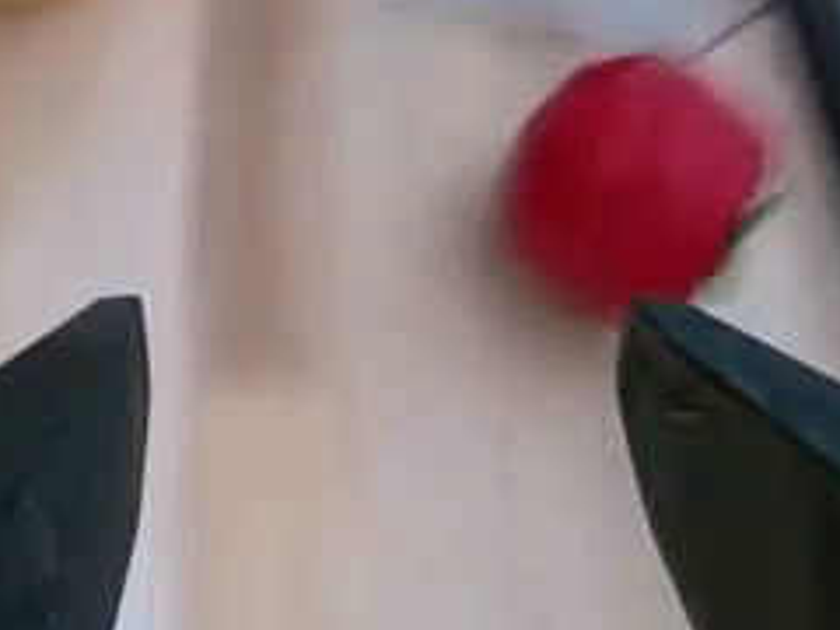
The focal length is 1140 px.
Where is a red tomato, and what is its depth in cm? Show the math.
Pixel: (635, 180)
Edge pixels: (543, 287), (719, 87)
Apparent span = sqrt((719 - 543)^2 + (287 - 87)^2) = 266 px
Physical span ≈ 6.7 cm
Depth = focal length * physical span / apparent span = 1140 * 6.7 / 266 = 28.7 cm
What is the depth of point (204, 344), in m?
0.27
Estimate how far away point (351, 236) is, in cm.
29.8
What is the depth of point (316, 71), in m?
0.33
